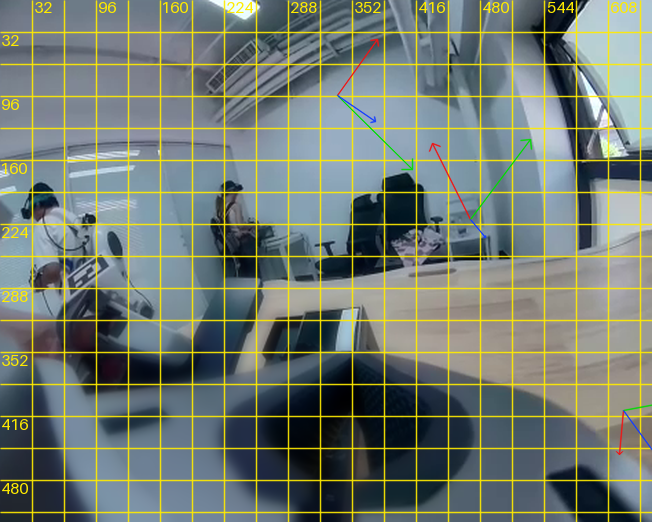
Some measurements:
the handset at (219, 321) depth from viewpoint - 0.19 m.
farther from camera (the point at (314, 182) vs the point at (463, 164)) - The point at (314, 182).
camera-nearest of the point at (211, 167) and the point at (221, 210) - The point at (221, 210).
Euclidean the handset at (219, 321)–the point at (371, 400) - 0.16 m.
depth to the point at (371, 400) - 0.09 m.
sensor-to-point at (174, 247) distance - 2.24 m.
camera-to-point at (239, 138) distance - 2.98 m.
